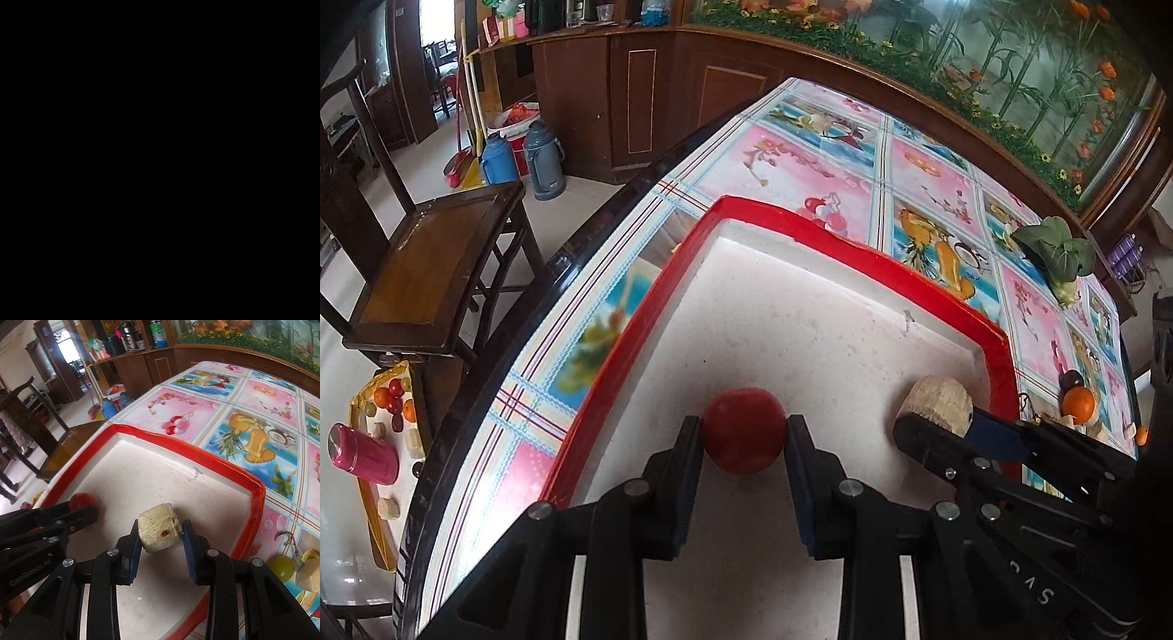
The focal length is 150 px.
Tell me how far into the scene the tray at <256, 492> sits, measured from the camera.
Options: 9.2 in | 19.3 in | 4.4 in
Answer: 4.4 in
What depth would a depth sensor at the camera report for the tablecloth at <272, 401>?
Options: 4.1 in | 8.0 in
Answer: 8.0 in
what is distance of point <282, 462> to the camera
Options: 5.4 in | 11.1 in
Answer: 5.4 in
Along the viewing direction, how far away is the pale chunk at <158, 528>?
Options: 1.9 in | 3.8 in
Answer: 3.8 in
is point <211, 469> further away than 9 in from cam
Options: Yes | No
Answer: No
